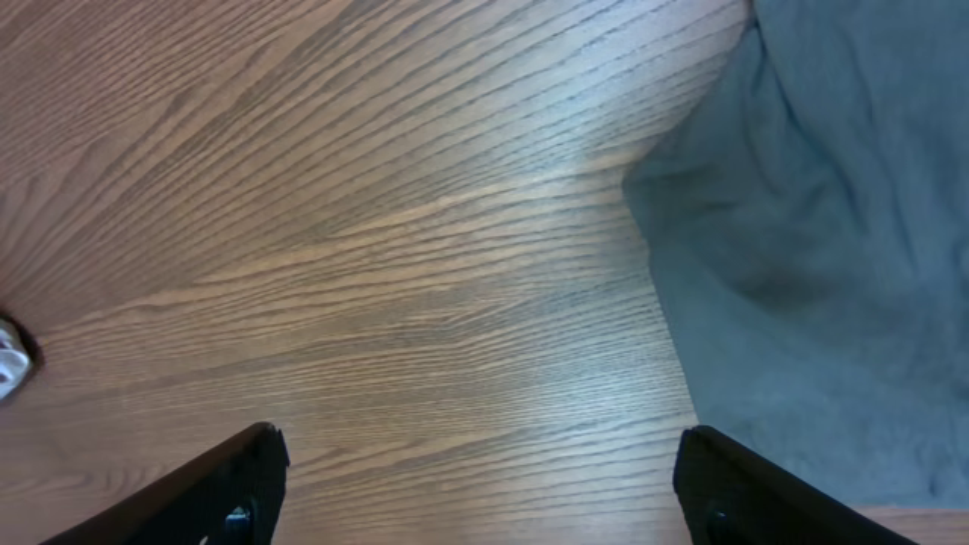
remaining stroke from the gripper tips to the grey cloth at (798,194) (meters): 0.141
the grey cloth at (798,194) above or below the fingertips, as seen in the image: above
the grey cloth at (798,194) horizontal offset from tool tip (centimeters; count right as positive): 14.1
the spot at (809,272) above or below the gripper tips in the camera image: above
